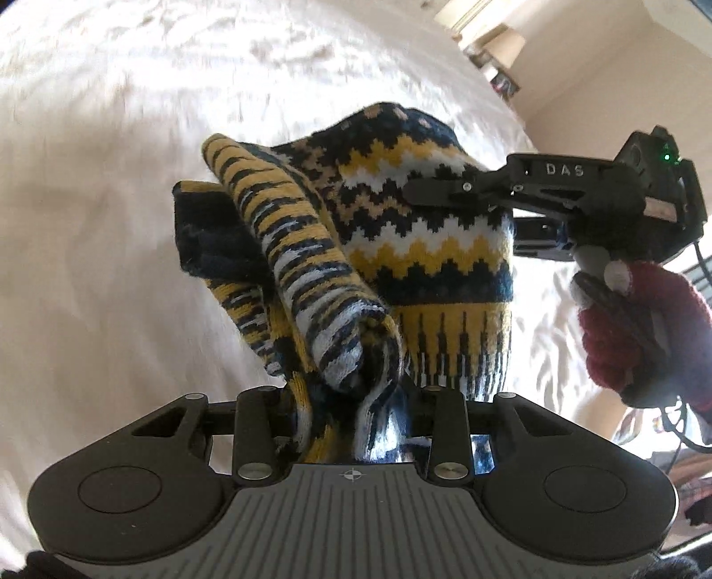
Query: Can you see whether point column 491, row 148 or point column 543, row 93 is farther from the camera? Format: JSON
Result: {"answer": "point column 543, row 93"}
Query: Camera distance of point column 151, row 434 in centimeters? Format: JSON
Result: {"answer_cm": 7.6}
Query: Does point column 543, row 91 lie beyond 100 cm of the camera? Format: JSON
Result: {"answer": true}
Query: Depth reading at point column 128, row 441 in centimeters? Format: JSON
Result: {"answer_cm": 6.2}
Query: Can you see whether point column 433, row 100 or point column 249, row 452 is farther from the camera? Format: JSON
Result: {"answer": "point column 433, row 100"}
Query: Measure point column 491, row 148 to point column 543, row 91, straight line. Report lengths in centimeters. Format: JSON
Result: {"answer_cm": 166.0}
